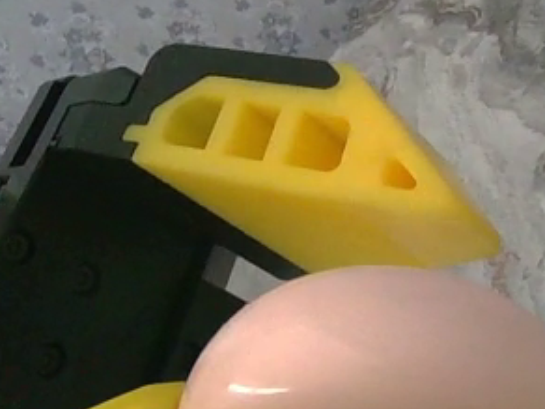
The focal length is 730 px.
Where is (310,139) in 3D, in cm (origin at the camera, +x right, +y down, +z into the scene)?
(0.7, -1.1, 12.7)

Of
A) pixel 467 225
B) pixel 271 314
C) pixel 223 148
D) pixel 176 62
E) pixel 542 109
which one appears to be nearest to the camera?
pixel 271 314

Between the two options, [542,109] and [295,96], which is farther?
[542,109]

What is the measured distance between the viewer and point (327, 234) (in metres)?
0.13

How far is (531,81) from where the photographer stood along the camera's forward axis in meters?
0.43

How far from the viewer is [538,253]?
14.52 inches

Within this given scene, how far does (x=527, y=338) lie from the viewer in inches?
2.92

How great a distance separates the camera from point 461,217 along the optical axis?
0.11 metres

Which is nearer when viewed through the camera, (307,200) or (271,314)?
(271,314)

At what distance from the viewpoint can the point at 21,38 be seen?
0.63m

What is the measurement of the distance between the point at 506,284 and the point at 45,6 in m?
0.45

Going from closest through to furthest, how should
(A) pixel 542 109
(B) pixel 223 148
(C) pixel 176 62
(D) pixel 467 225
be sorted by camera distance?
(D) pixel 467 225, (B) pixel 223 148, (C) pixel 176 62, (A) pixel 542 109

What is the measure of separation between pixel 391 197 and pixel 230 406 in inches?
1.88

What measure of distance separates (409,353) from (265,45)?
2.115 feet

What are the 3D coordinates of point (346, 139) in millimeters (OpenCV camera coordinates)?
(13, -11, 125)

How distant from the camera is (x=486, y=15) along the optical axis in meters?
0.50

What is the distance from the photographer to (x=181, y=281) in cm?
16.4

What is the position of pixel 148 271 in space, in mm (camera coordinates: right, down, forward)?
(-25, 14, 160)

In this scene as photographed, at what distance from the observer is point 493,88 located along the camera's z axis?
0.46m

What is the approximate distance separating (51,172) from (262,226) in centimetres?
4.6

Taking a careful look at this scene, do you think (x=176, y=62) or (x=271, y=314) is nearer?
(x=271, y=314)

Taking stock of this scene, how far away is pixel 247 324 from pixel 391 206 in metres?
0.04

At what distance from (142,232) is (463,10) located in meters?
0.43
